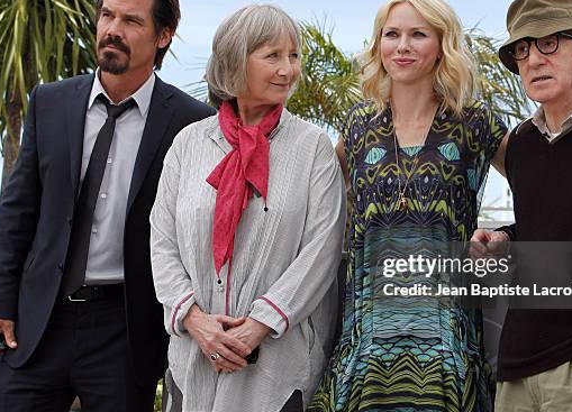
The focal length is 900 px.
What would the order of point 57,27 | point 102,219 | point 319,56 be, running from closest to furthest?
point 102,219 → point 319,56 → point 57,27

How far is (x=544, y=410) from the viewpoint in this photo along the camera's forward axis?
2025mm

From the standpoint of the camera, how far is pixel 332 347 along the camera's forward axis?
2.43m

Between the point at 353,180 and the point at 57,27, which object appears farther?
the point at 57,27

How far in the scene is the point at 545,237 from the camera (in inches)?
82.4

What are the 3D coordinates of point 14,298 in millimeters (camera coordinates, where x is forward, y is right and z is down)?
(2910, -875, 296)

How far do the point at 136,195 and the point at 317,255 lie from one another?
0.72 metres

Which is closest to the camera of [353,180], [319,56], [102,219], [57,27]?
[353,180]

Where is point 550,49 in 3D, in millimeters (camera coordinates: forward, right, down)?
(2163, 644, -381)

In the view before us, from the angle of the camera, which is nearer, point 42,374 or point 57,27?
point 42,374

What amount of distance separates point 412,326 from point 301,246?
368 millimetres

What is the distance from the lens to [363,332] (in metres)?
2.22

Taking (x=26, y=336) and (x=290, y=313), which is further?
(x=26, y=336)

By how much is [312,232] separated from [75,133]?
3.13 feet

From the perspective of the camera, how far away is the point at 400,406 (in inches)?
84.6

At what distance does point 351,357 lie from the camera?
7.23ft

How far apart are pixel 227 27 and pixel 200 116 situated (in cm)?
57

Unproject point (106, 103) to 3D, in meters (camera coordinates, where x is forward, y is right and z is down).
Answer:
(2.94, -0.59, -0.33)

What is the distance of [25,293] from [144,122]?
66 cm

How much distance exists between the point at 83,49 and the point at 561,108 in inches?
355

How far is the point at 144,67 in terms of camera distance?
2.96 metres

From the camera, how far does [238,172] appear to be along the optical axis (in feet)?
7.70

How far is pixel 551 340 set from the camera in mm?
2034
